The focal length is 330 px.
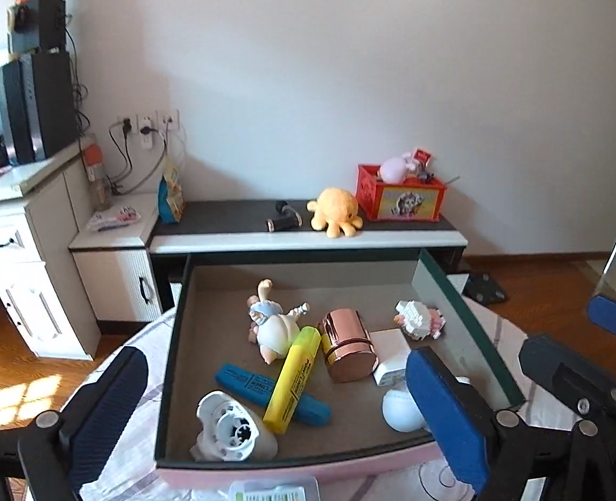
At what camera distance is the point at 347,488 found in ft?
0.656

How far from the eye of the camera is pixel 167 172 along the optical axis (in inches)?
42.34

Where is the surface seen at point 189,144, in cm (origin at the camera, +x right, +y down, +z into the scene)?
(-45.7, -41.8, 118.7)

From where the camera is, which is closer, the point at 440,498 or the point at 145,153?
the point at 440,498

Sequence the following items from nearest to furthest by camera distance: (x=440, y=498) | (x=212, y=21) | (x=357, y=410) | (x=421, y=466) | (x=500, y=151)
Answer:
(x=440, y=498) < (x=421, y=466) < (x=357, y=410) < (x=212, y=21) < (x=500, y=151)

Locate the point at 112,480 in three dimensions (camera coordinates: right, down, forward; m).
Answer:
(-0.143, 0.176, 0.171)

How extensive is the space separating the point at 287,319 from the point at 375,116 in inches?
46.67

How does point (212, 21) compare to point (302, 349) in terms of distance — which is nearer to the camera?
point (302, 349)

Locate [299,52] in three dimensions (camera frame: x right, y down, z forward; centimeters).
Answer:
(-1.4, -74.2, 108.2)

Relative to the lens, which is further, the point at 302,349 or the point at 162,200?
the point at 162,200

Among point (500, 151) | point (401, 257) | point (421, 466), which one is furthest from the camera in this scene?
point (500, 151)

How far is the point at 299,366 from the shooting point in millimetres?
253

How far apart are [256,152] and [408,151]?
66.1 cm

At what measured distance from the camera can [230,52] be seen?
1032 millimetres

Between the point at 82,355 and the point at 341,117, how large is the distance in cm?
137.9

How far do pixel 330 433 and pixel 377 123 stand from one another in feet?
4.175

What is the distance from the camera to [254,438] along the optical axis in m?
0.180

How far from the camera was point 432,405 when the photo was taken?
0.092 meters

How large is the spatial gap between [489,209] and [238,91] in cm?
140.1

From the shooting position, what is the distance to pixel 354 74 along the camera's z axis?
3.803 ft

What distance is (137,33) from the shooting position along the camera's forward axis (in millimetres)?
907

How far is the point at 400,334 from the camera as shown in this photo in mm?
311

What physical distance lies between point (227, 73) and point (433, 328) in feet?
3.711
